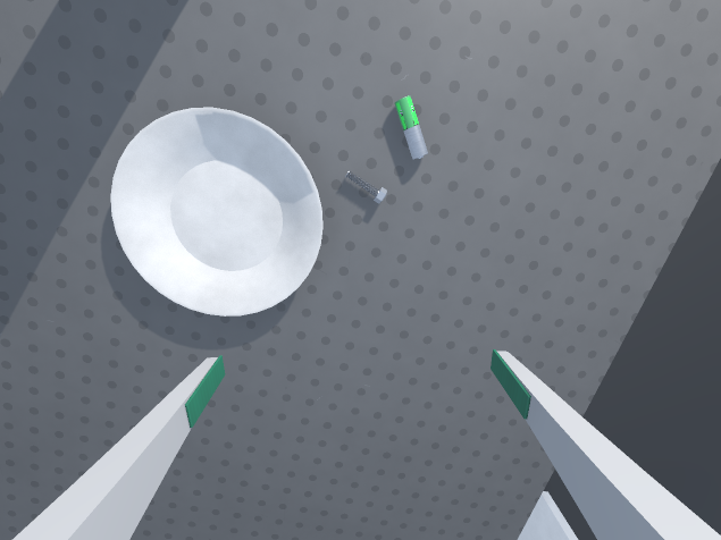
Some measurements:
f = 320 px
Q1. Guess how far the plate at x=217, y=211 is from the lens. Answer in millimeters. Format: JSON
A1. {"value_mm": 300}

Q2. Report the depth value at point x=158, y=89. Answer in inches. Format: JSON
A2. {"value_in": 10.8}

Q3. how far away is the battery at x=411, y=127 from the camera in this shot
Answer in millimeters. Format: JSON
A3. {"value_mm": 277}

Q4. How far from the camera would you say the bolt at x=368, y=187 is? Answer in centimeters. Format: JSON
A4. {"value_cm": 29.4}

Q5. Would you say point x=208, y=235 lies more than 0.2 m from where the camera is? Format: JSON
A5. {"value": true}

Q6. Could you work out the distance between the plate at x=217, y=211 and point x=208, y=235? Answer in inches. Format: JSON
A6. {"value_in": 1.0}

